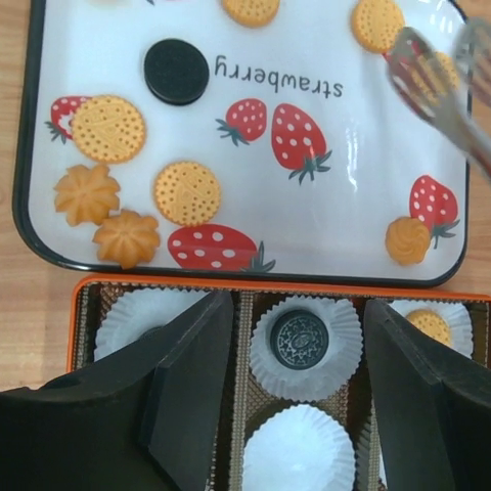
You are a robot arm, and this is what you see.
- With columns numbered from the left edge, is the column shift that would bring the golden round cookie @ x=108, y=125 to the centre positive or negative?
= positive
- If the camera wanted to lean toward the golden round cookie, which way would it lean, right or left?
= left
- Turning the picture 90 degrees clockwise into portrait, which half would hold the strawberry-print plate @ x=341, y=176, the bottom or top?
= bottom
